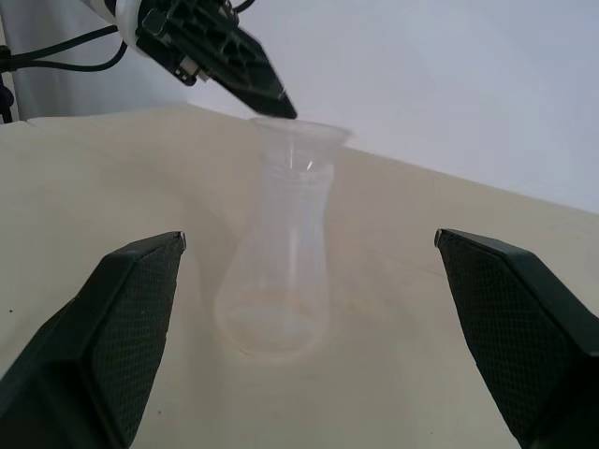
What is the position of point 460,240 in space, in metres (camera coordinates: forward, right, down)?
(0.090, 0.040, 0.004)

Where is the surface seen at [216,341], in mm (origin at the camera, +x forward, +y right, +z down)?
(219, -47, 70)

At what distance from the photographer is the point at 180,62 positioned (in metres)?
0.191

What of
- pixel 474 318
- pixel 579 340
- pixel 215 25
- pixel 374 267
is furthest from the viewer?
pixel 374 267

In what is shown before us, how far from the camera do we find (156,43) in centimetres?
18.6

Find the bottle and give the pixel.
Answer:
[280, 289]

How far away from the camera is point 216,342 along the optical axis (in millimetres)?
219

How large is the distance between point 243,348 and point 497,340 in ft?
0.558

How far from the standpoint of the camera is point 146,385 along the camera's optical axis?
0.245 ft

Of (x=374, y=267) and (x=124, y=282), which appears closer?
(x=124, y=282)

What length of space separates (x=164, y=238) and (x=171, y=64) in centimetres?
13.4

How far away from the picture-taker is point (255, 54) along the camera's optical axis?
0.571ft

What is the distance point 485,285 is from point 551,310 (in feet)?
0.053

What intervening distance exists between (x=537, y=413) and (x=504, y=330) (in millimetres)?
14

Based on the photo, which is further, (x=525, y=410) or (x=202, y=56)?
(x=202, y=56)

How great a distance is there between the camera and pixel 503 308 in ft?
0.232

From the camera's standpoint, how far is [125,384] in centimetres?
6.5

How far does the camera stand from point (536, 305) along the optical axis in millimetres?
63
